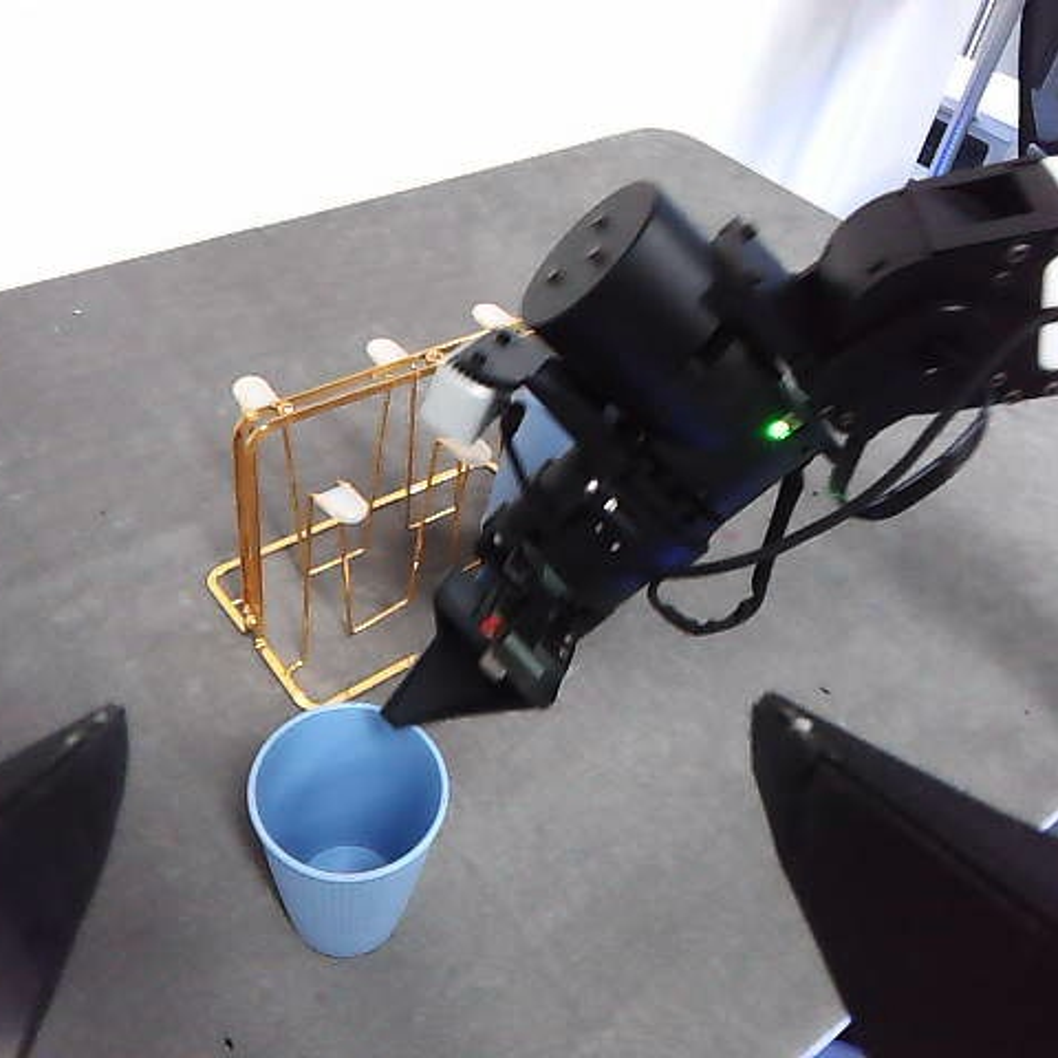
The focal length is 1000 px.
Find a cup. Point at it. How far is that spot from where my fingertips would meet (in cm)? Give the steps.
Where the fingertips would meet: pixel (441, 732), depth ≈ 13.3 cm
Cup: pixel (349, 827), depth ≈ 49.2 cm
Ahead = object depth - fingertip depth = 49.2 - 13.3 = 35.9 cm
Right of the fingertips ≈ -4.5 cm
Down from the fingertips ≈ 11.9 cm
Total distance = √(ahead² + right² + down²) = √(35.9² + (-4.5)² + 11.9²) = 38.1 cm
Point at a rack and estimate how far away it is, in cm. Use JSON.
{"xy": [362, 510], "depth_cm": 48.6}
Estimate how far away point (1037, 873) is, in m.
0.086
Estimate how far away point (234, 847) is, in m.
0.512
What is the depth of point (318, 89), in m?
0.889
